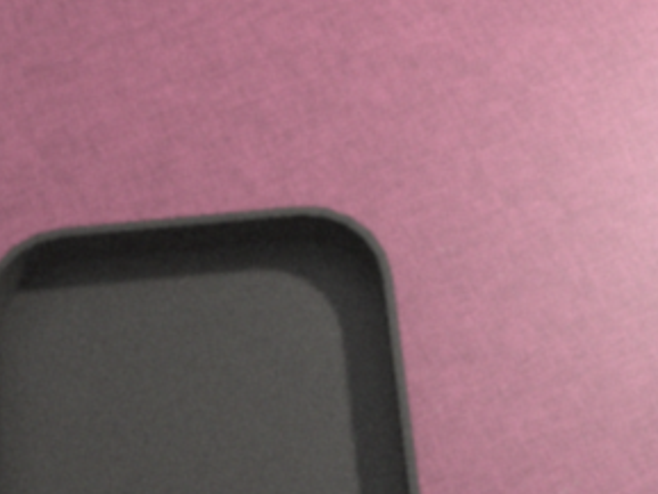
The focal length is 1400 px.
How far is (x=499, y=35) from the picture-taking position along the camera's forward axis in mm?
766

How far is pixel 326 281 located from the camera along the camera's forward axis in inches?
27.62

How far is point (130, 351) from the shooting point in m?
0.69

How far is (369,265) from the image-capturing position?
2.291 ft

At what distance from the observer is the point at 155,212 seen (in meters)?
0.72

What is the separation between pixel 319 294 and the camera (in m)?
0.70

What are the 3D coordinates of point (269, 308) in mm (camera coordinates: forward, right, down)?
(696, -29, 31)

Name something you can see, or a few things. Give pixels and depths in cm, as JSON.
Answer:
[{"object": "tray", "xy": [194, 454], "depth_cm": 66.4}]

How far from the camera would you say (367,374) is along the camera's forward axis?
68.0cm

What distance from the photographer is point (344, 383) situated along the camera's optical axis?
67.8 centimetres

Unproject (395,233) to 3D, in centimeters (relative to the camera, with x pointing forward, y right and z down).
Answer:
(71.6, 3.4, -0.7)
